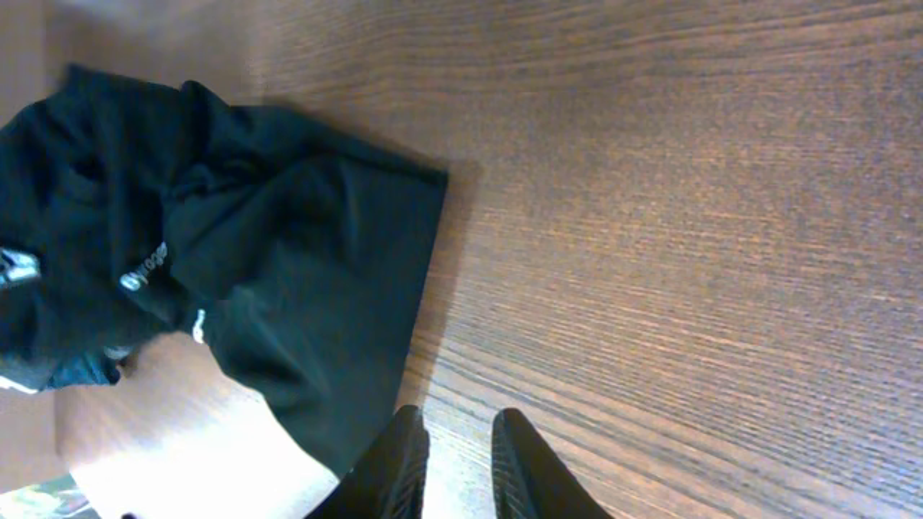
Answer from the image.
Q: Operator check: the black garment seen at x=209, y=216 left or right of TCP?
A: left
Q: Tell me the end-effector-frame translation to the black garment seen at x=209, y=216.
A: left by 16.4 cm, then down by 3.1 cm, then forward by 21.6 cm
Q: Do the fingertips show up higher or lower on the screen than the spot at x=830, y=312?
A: lower
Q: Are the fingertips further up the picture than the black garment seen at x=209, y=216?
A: no
